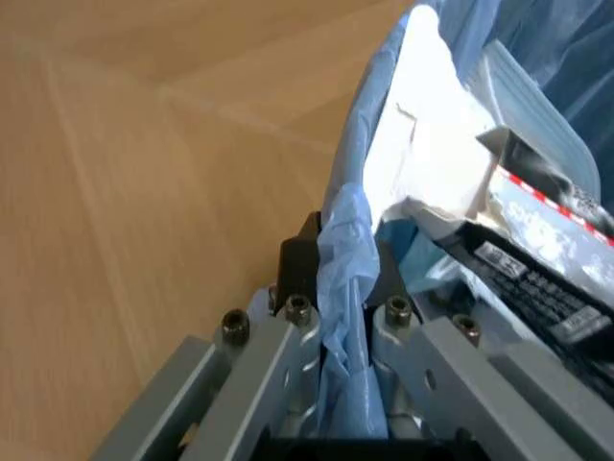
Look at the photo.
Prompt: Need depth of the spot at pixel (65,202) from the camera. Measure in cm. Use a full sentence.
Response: Seen from the camera, the spot at pixel (65,202) lies at a depth of 42.3 cm.

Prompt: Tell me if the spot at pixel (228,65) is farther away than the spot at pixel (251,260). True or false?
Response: true

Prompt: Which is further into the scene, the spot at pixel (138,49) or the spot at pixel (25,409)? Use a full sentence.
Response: Between the spot at pixel (138,49) and the spot at pixel (25,409), the one lying at greater depth is the spot at pixel (138,49).

